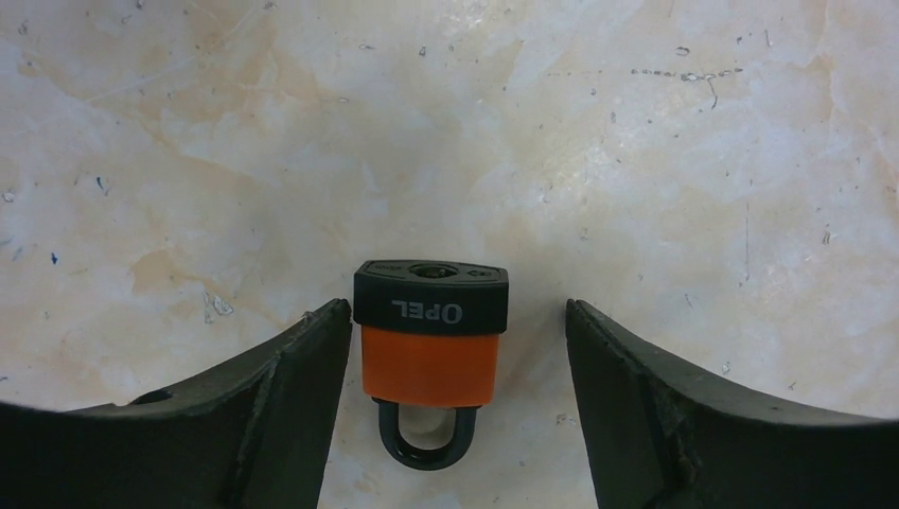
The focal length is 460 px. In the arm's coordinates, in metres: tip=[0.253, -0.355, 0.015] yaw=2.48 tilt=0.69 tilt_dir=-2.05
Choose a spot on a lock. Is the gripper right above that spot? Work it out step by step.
Lock: at (432, 304)
Spot straight below the gripper: (457, 313)
Gap right in the picture ~ -0.004 m
Gap up in the picture ~ 0.008 m
Picture right, in the arm's axes = (cos(yaw), sin(yaw)) = (cos(2.48), sin(2.48)) = (-0.789, 0.614)
Picture up, in the arm's axes = (-sin(yaw), cos(yaw)) = (-0.614, -0.789)
Move = gap right * picture right + gap up * picture up = -0.004 * (-0.789, 0.614) + 0.008 * (-0.614, -0.789) = (-0.002, -0.009) m
Target = tip + move = (0.253, -0.355) + (-0.002, -0.009) = (0.251, -0.364) m
Distance to move = sqrt((-0.002)**2 + (-0.009)**2) = 0.009 m
Lined up (within 0.02 m)? 0.009 < 0.02, so yes
